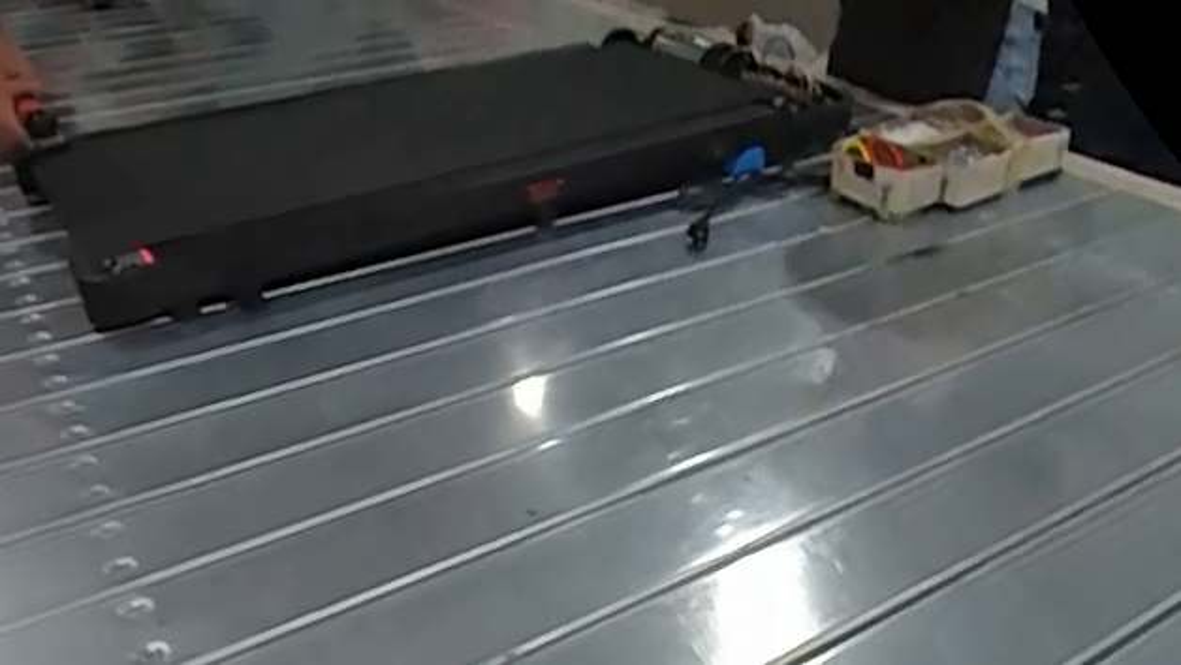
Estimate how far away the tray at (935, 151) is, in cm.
141.3
